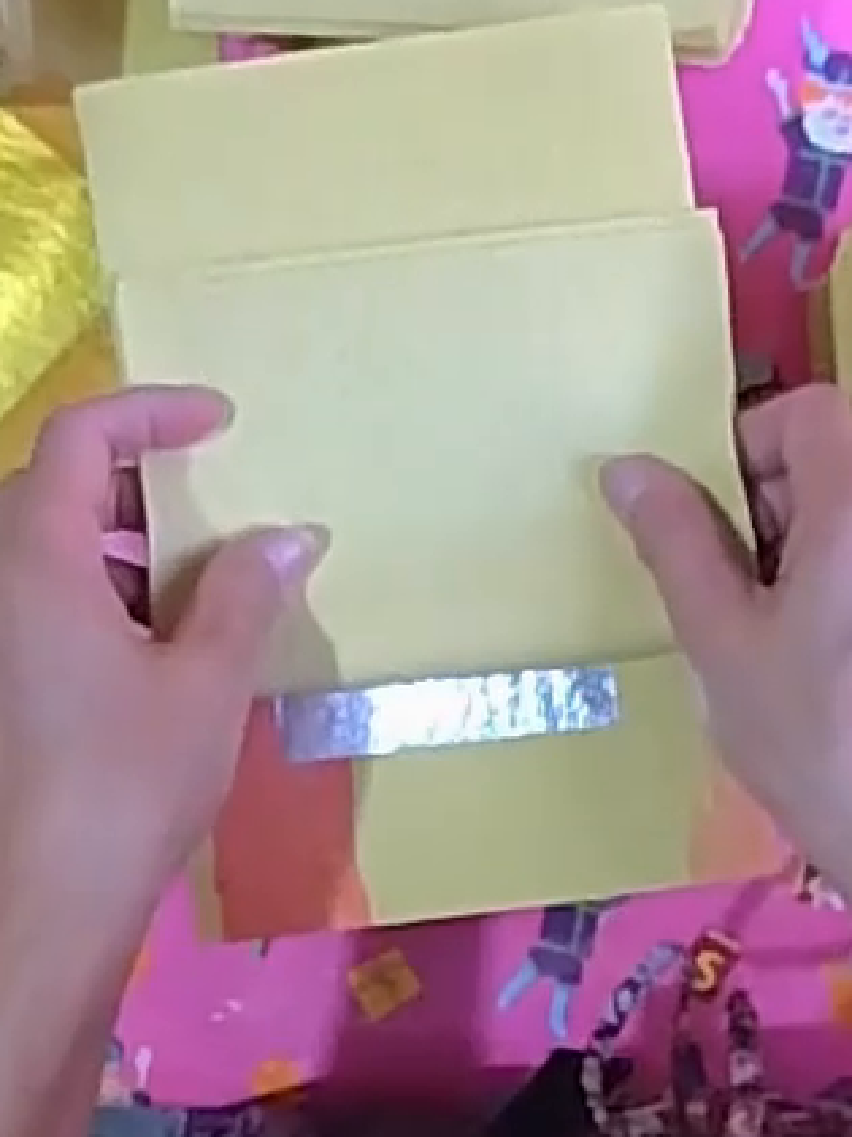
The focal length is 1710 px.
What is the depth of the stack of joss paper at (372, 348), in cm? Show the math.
Edge pixels: (380, 42), (470, 671)
Physical span ≈ 16.7 cm
Apparent span = √((470 − 380)² + (671 − 42)²) = 635 px
Distance from the camera = focal length × physical span ÷ apparent span = 1710 × 16.7 ÷ 635 = 45.0 cm
